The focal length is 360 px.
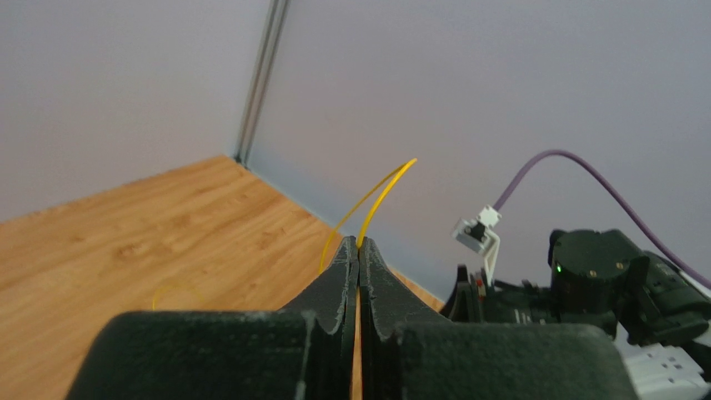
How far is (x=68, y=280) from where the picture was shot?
505 millimetres

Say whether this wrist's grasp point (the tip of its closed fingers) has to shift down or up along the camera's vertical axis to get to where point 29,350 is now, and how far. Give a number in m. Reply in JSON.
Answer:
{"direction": "down", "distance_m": 0.155}

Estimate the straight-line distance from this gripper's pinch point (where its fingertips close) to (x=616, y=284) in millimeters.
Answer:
263

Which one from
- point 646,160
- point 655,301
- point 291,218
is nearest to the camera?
point 655,301

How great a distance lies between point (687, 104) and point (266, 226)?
771 mm

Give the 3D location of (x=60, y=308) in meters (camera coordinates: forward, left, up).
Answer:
(0.473, 0.398, -0.140)

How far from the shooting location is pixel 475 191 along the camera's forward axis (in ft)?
2.458

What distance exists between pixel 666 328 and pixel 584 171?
1.338 ft

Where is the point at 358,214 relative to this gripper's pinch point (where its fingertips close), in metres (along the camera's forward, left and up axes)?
(0.736, 0.004, -0.009)

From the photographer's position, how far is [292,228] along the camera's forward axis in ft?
2.590

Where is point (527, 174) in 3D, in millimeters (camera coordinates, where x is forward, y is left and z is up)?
(701, -326, 57)

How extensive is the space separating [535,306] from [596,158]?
42.6 cm

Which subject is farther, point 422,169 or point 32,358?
point 422,169

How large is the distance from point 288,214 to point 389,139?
0.923 feet

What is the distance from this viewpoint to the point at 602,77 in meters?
0.599

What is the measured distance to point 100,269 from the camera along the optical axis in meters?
0.537

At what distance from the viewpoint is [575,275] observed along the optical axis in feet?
0.969

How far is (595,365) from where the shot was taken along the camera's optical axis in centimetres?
3.0

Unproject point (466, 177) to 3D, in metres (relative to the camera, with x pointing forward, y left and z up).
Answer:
(0.747, -0.220, 0.054)

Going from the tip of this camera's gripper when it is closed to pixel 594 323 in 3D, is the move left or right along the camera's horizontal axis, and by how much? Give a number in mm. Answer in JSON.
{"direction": "right", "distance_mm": 213}

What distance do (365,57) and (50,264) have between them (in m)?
0.649

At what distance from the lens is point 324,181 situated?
2.932 feet

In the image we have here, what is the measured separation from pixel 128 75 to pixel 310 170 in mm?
426

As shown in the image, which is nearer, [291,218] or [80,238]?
[80,238]

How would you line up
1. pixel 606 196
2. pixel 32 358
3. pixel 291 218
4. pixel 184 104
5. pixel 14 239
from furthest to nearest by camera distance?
pixel 291 218, pixel 184 104, pixel 606 196, pixel 14 239, pixel 32 358

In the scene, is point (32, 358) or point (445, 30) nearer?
point (32, 358)

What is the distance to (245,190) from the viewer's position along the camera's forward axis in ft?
2.729
